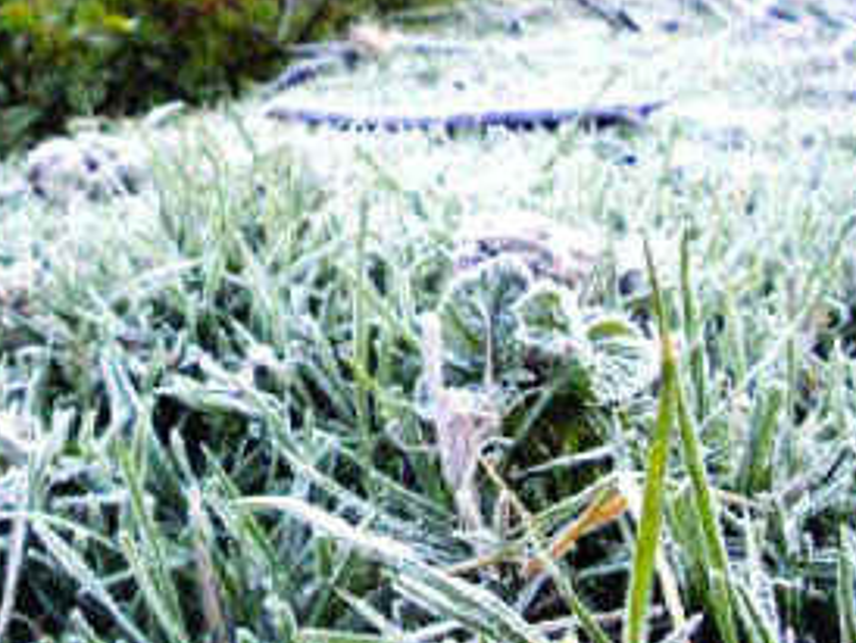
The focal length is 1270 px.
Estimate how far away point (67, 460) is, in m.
0.318
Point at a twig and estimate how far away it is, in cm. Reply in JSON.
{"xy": [470, 120], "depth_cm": 59.6}
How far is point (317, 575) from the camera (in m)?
0.276
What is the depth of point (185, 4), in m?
0.827
